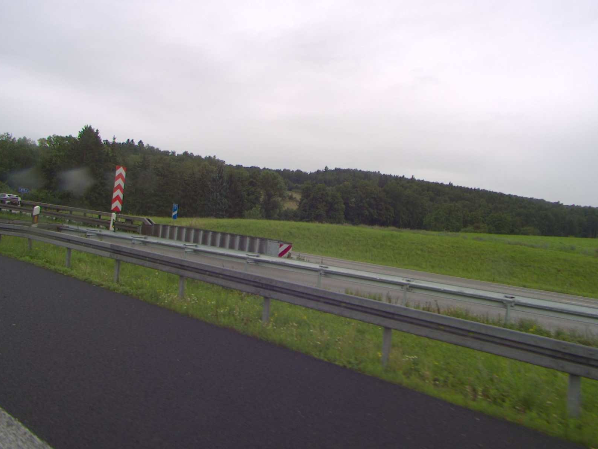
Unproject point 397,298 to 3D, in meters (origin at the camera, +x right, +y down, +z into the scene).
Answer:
(2.73, 1.96, 10.15)

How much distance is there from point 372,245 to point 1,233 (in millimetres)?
26138

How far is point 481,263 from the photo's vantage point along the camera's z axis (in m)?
27.6

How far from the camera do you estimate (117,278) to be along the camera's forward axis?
781 centimetres

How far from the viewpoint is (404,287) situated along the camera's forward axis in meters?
8.40

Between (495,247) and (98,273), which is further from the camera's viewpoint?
(495,247)

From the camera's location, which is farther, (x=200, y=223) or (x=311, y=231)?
(x=200, y=223)

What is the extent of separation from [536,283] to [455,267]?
510 cm

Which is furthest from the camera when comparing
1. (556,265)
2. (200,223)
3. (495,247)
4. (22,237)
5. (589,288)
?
(200,223)

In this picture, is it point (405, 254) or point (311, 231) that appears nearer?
point (405, 254)

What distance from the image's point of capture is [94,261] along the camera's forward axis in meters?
9.92

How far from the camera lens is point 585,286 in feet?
78.9

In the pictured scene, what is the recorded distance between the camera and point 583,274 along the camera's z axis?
25.5 meters

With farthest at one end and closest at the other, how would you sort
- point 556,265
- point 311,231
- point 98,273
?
1. point 311,231
2. point 556,265
3. point 98,273

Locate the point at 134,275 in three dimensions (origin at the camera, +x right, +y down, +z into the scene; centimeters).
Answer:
(-385, 116, 858)

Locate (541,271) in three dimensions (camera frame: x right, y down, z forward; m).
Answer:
(17.21, 3.18, 26.19)

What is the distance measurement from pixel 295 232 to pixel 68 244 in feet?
90.0

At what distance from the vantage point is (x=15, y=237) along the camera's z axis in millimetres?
11465

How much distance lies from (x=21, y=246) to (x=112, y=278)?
154 inches

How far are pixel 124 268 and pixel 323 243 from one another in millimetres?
24718

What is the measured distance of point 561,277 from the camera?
25.3m

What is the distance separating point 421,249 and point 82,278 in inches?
1073

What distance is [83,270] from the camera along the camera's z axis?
846 centimetres
